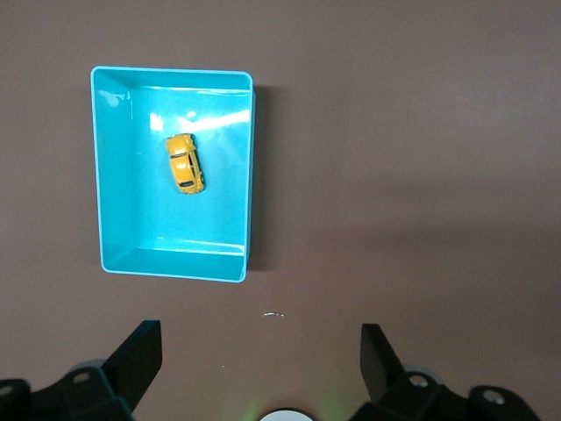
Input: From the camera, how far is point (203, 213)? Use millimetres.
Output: 634
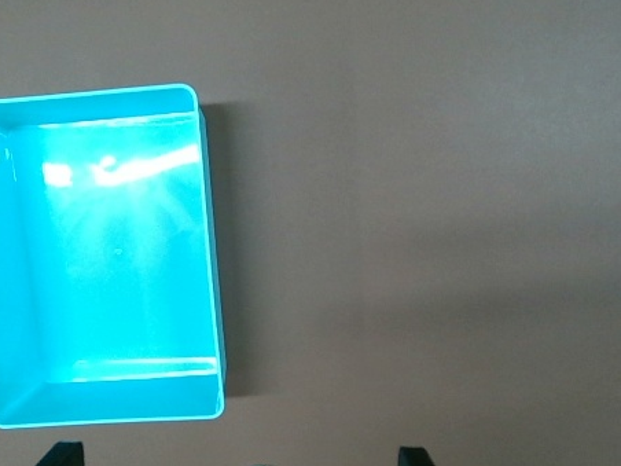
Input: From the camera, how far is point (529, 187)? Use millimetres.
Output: 603
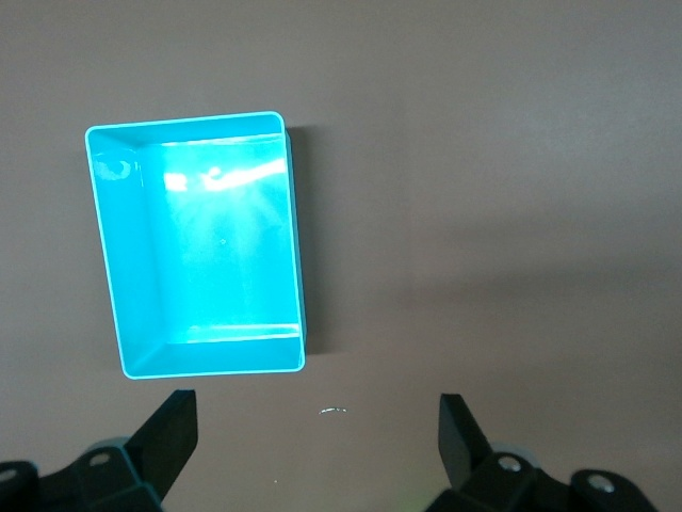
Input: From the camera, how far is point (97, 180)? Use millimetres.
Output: 503
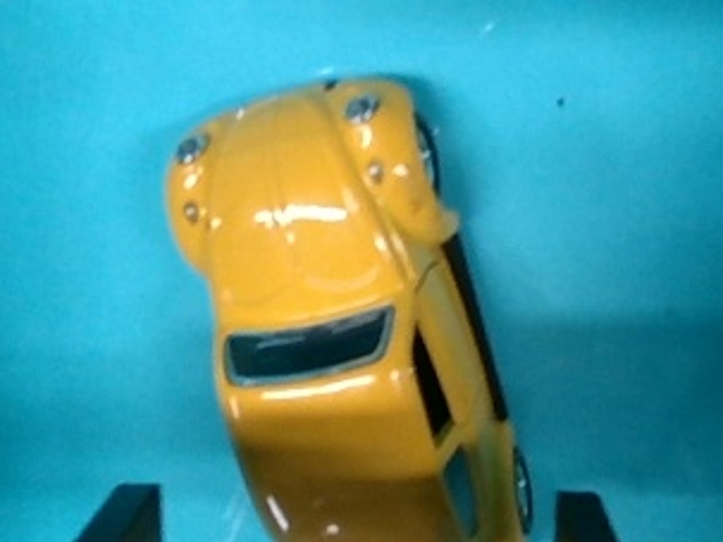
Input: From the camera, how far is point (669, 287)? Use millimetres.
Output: 163
